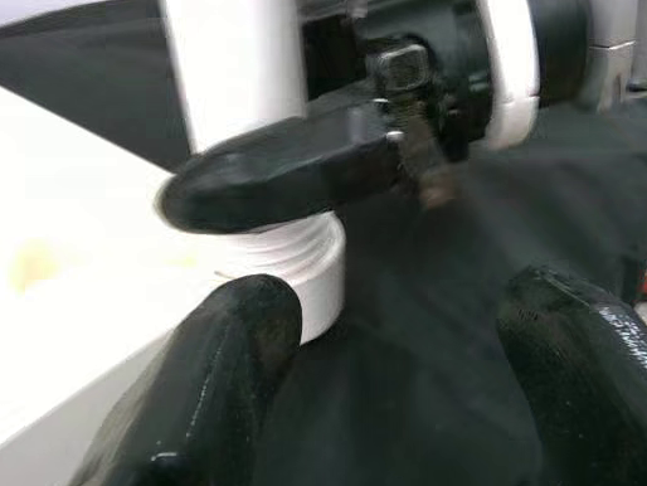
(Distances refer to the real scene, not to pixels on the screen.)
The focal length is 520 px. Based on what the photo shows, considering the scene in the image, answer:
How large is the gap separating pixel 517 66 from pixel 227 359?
11.6 centimetres

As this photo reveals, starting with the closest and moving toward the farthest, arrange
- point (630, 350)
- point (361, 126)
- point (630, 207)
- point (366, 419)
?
point (630, 350) < point (361, 126) < point (366, 419) < point (630, 207)

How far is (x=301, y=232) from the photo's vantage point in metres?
0.170

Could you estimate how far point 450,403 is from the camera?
0.186 meters

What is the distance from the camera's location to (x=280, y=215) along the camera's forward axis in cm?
13.2

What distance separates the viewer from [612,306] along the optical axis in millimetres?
70

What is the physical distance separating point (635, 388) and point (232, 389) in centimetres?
4.9

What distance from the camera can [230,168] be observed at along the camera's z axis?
0.411 ft

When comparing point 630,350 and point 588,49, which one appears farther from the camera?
point 588,49

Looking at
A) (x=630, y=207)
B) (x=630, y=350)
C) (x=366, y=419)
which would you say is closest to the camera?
(x=630, y=350)

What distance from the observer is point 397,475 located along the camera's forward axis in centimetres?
16.6

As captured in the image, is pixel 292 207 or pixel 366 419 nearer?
pixel 292 207

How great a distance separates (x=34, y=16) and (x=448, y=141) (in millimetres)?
506

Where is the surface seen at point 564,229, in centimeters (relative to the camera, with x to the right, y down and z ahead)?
(12.8, -0.7, 26.5)

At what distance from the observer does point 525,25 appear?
136 mm

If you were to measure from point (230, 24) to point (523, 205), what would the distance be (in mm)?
201

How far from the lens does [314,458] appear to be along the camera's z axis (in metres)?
0.173

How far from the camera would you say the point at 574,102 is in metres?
0.149

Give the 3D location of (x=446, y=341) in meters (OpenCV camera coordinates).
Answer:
(0.051, 0.041, 0.209)

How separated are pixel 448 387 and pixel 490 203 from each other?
0.412 ft

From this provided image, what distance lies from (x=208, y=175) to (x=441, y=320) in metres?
0.131

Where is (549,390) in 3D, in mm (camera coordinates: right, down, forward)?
(34, 23, 76)

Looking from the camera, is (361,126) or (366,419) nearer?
(361,126)
